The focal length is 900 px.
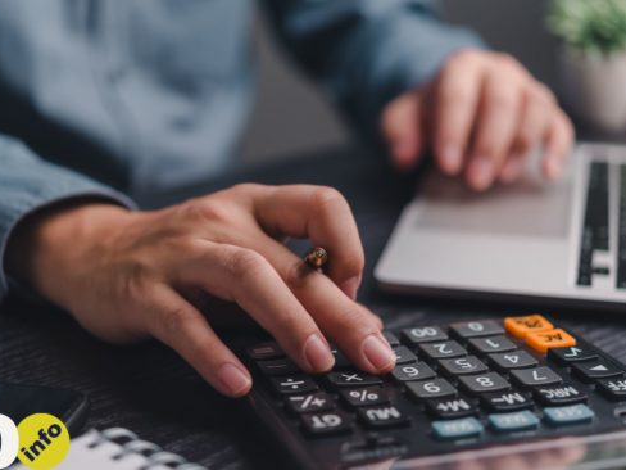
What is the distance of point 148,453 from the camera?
0.36m

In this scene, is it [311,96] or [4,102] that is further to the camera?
[311,96]

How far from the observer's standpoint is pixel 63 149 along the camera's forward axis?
0.82m

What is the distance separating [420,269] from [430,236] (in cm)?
6

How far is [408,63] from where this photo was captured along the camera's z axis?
35.2 inches

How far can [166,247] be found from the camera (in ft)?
1.50

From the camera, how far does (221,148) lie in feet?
3.19

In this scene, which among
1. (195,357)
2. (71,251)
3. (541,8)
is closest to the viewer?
(195,357)

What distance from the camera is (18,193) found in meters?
0.53

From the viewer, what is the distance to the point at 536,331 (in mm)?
436

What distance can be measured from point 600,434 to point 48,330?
0.29 metres

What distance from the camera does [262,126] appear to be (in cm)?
159

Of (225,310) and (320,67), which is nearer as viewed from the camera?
(225,310)

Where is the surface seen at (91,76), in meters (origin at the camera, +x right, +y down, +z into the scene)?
(-0.20, -0.14, 0.81)

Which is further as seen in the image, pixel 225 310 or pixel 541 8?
pixel 541 8

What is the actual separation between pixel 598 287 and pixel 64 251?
298 mm

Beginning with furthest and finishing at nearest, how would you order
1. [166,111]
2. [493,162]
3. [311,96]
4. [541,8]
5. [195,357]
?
[311,96] → [541,8] → [166,111] → [493,162] → [195,357]

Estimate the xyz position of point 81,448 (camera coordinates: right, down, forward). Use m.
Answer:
(-0.09, 0.09, 0.36)

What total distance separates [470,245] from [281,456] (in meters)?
0.27

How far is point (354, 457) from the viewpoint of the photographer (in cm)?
32

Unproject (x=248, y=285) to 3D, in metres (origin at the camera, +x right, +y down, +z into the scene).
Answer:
(-0.03, 0.02, 0.41)

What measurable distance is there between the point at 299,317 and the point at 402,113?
394 mm
